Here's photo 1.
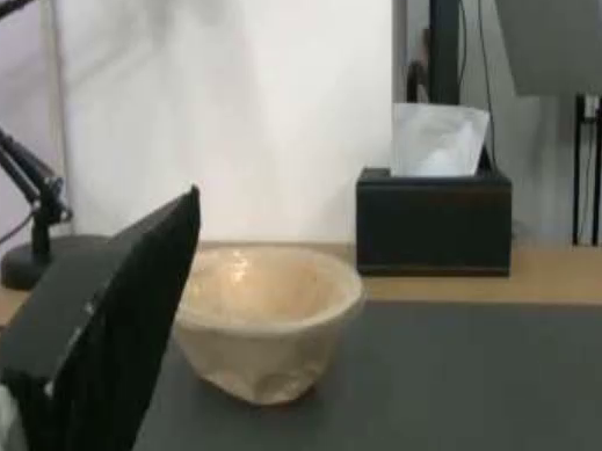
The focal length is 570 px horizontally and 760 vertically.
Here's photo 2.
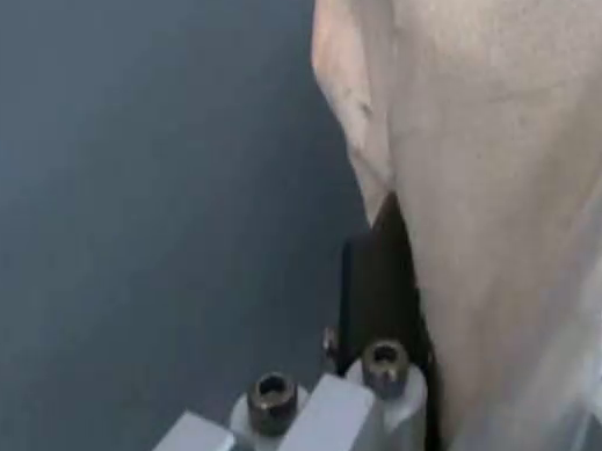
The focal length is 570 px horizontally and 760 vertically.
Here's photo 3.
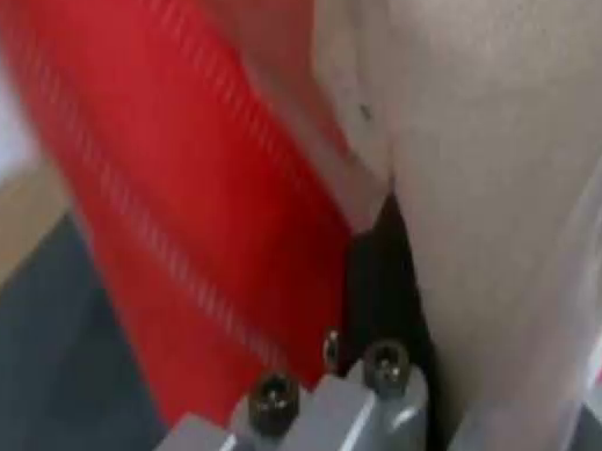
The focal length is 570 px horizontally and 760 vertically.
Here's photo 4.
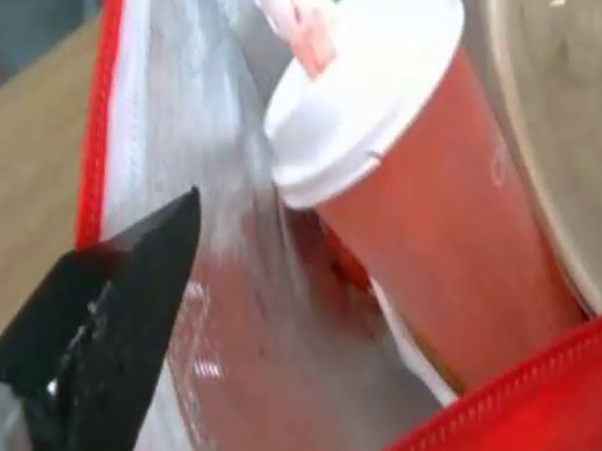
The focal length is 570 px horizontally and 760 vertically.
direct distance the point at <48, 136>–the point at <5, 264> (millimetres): 79
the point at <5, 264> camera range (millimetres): 345
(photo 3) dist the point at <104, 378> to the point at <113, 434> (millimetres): 18
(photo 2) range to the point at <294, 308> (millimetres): 160
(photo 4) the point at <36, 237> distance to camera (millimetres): 355
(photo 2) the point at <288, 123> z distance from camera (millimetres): 170
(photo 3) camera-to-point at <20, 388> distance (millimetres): 229
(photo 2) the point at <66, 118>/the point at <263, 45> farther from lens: point at <263, 45>
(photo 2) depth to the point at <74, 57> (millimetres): 135
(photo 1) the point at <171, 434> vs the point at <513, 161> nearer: point at <171, 434>
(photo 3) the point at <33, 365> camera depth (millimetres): 233
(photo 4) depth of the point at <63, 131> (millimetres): 397
